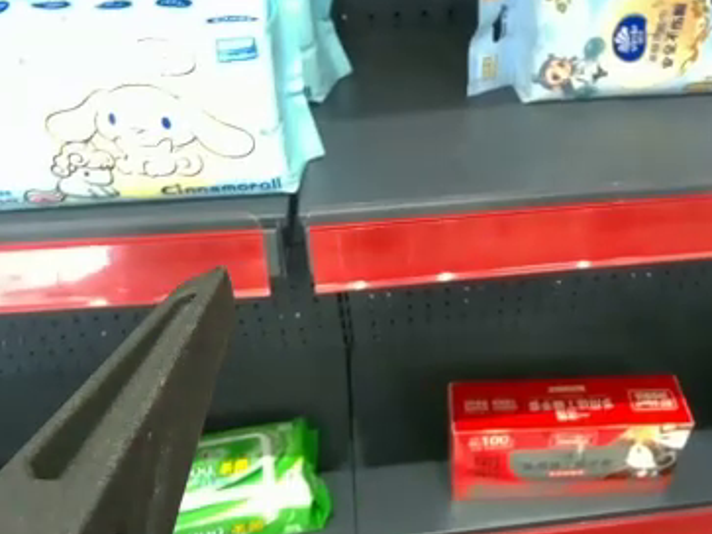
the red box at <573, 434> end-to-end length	23.6 cm.
